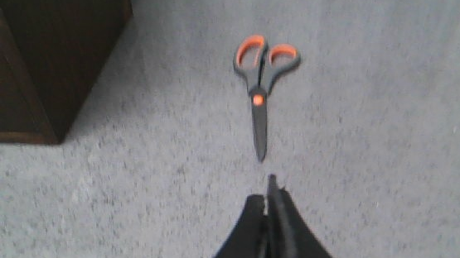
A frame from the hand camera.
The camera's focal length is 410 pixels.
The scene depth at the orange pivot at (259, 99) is 42.4 cm.
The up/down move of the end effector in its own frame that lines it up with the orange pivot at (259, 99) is 6.5 cm down.
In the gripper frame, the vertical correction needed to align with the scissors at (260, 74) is 5.0 cm down.
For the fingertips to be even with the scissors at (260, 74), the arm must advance 34.7 cm.
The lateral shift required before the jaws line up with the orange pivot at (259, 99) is 0.9 cm left.
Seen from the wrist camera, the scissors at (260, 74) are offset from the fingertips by 0.8 cm left.
